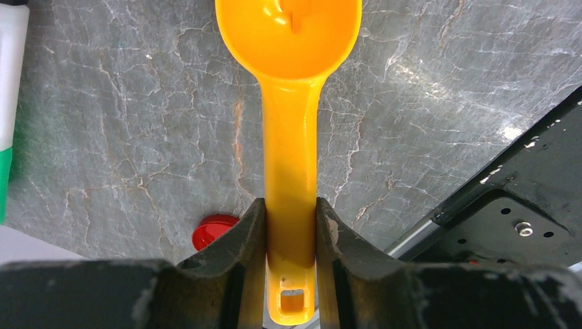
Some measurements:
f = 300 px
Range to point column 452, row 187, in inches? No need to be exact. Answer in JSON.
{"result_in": 8}
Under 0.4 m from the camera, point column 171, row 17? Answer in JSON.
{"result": true}
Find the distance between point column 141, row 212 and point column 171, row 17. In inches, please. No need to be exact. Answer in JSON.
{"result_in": 8}
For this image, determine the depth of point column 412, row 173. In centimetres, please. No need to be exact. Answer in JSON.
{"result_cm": 21}
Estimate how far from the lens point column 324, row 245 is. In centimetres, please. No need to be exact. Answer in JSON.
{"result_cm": 9}
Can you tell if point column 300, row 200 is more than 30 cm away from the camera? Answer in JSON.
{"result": false}
